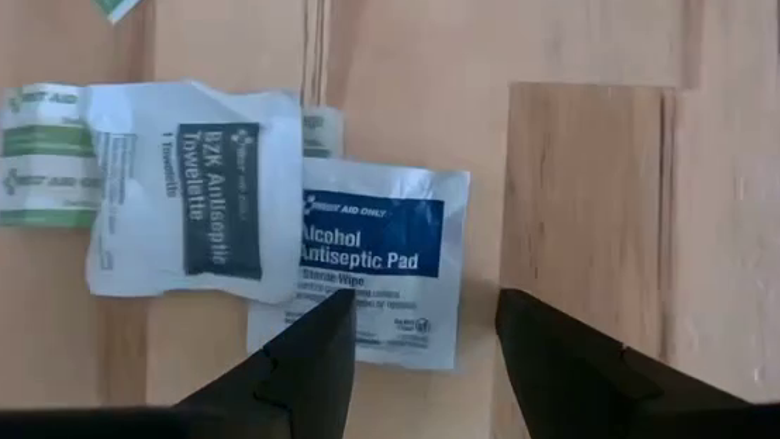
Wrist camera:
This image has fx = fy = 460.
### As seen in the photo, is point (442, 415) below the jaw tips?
yes

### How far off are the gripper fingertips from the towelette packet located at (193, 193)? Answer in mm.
62 mm

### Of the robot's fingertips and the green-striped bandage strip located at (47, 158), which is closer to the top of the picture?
the green-striped bandage strip located at (47, 158)

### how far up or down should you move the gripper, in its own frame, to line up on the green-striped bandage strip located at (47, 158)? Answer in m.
up 0.033 m

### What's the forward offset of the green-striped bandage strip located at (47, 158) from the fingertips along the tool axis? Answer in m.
0.011 m

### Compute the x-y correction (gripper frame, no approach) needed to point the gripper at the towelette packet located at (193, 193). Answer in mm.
left 56 mm, up 26 mm

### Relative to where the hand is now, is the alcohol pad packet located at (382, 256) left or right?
left

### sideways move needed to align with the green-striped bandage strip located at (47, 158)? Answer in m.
left 0.093 m

